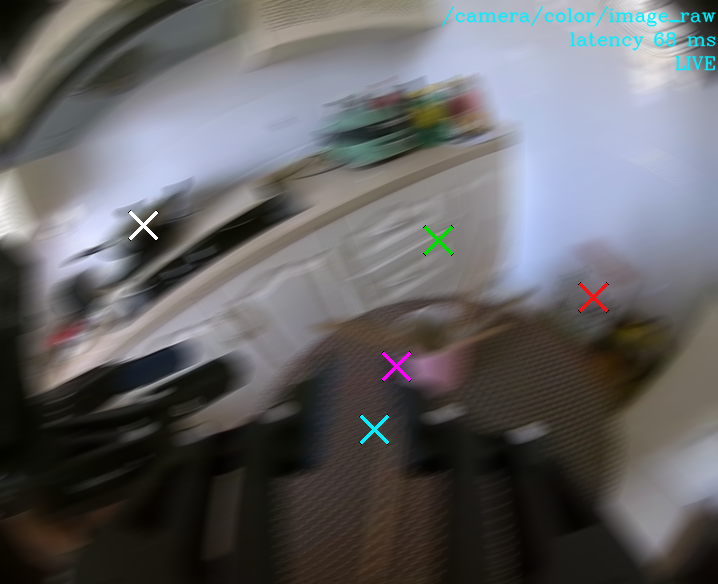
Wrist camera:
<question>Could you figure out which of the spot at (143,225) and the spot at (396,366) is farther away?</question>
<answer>the spot at (143,225)</answer>
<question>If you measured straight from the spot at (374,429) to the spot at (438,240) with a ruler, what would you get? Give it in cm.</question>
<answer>78 centimeters</answer>
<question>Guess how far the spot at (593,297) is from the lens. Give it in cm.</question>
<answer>69 centimeters</answer>
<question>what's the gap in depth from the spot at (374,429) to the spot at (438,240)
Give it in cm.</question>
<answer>62 centimeters</answer>
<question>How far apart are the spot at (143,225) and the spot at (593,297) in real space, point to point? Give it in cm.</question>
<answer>150 centimeters</answer>
